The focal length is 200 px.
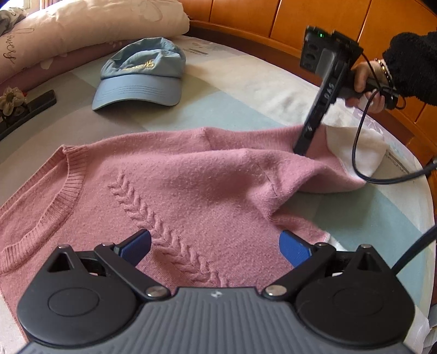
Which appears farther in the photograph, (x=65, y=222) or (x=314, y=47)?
(x=314, y=47)

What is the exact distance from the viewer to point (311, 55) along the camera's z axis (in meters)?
0.260

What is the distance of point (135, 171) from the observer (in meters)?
0.194

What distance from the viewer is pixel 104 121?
0.250 metres

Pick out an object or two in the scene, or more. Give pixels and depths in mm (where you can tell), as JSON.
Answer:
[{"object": "light blue cap", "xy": [142, 76], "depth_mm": 275}, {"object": "cable", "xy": [383, 181]}, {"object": "white cuff", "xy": [361, 152], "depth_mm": 294}]

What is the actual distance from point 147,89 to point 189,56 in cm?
27.0

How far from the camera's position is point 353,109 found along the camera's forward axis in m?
0.421

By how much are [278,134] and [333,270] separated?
0.715ft

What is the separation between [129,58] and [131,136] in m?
0.215

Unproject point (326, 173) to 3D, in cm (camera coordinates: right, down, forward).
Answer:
(11.3, -1.0, 18.8)

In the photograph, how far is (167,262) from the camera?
0.147 meters

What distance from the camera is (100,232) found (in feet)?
0.498

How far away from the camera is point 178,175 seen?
0.194 metres

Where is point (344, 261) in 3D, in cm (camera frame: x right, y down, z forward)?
(6.4, 3.9, 8.2)

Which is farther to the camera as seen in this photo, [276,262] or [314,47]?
[314,47]

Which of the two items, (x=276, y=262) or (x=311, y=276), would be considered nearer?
(x=311, y=276)

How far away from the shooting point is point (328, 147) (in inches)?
10.96

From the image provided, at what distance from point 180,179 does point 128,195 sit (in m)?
0.052
